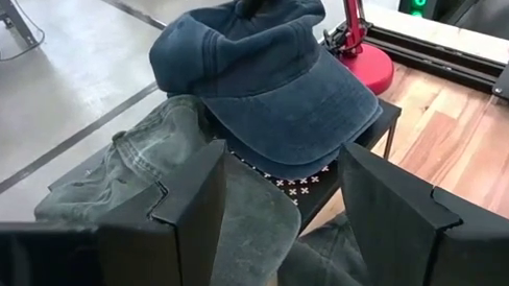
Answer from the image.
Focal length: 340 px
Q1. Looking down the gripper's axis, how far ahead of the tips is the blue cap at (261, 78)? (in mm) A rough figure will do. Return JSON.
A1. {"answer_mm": 213}

